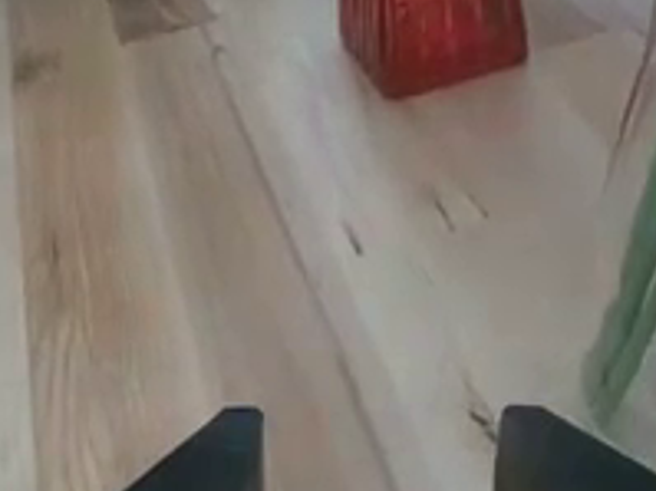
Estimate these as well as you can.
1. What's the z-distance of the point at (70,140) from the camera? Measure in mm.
About 367 mm
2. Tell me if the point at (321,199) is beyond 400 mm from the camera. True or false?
False
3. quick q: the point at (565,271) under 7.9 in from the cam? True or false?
False
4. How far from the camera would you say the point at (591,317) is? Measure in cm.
About 26.7 cm
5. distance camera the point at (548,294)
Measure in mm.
About 275 mm
